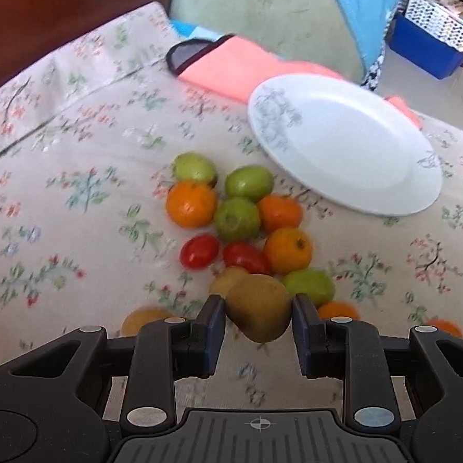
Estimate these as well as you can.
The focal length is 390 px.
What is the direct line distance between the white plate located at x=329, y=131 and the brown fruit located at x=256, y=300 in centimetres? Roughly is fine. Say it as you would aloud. Twenty-seven centimetres
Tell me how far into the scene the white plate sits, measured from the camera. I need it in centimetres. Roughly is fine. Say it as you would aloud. Thirty-eight centimetres
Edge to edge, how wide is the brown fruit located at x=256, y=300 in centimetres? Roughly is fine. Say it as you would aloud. Three centimetres
